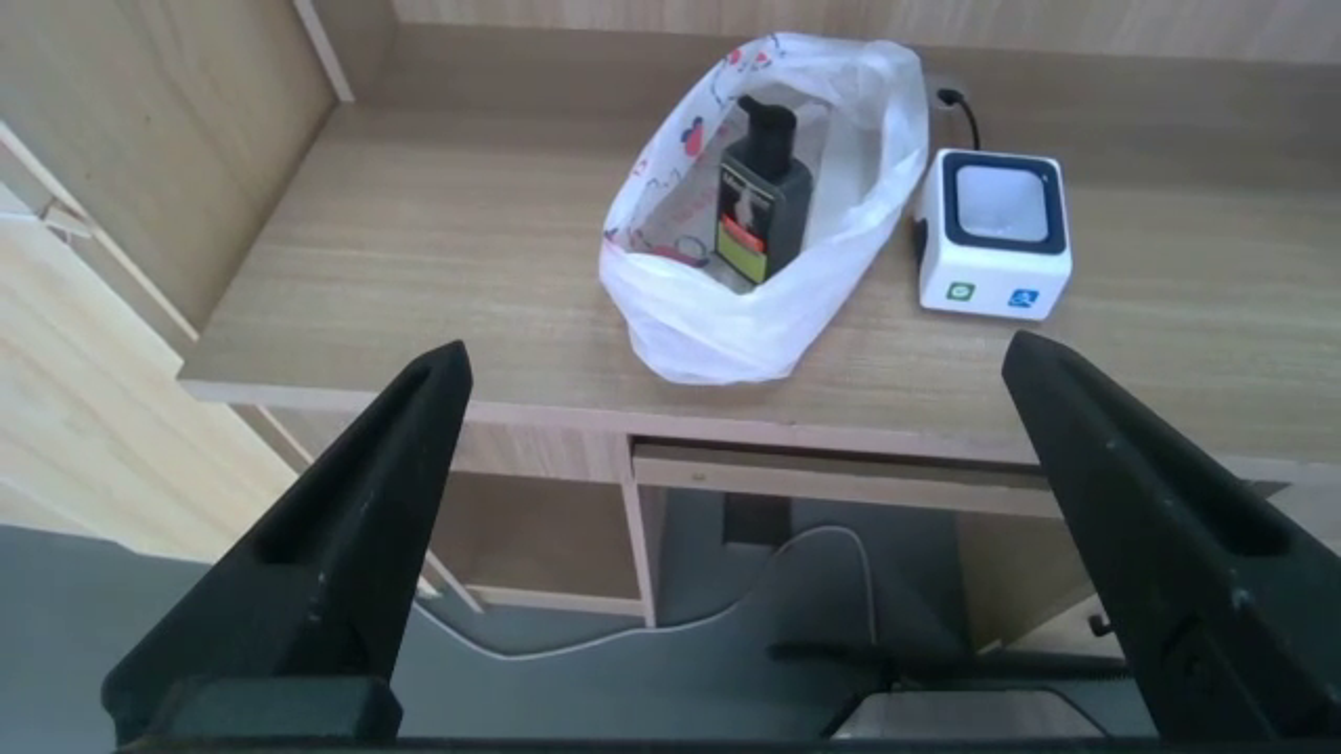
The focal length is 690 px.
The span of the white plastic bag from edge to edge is 16.8 cm.
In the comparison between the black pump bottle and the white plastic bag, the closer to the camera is the black pump bottle.
